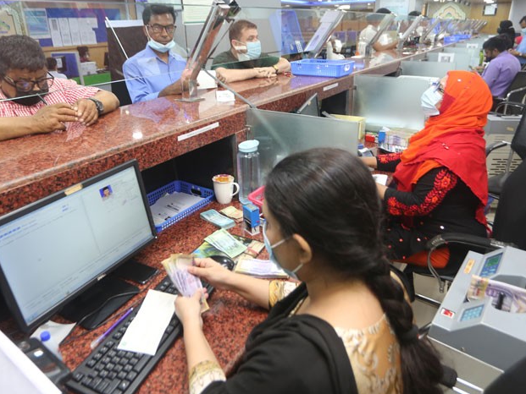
A straight line from the blue plastic basket near (180, 189) to the plastic water bottle near (248, 169) would be 0.297m long.
Measured from the camera, pixel (498, 328) is 1.055m away.
The estimated depth of the papers on desk near (149, 324) from the camera is 0.954m.
The plastic water bottle near (248, 169) is farther from the camera than the computer monitor near (71, 248) by 0.618m.
The nearer to the camera, of the blue plastic basket near (180, 189) and the computer keyboard near (122, 365), is the computer keyboard.
Pixel (373, 273) is at a depth of 0.819m.
